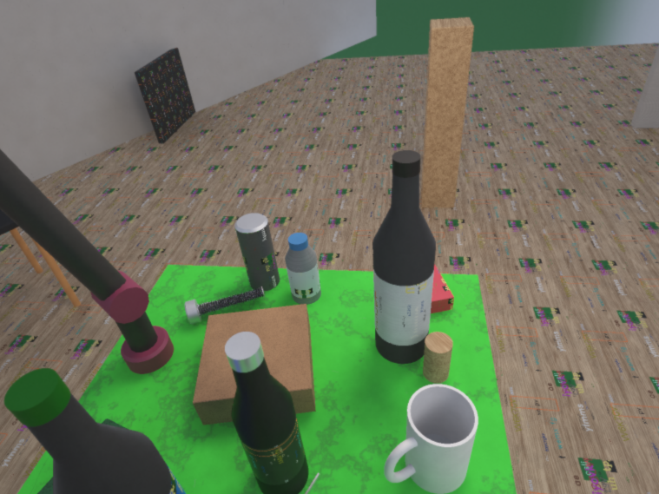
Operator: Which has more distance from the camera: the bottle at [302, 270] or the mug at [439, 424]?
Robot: The bottle.
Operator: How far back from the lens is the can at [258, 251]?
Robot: 0.697 m.
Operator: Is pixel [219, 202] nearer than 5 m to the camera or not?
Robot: Yes.
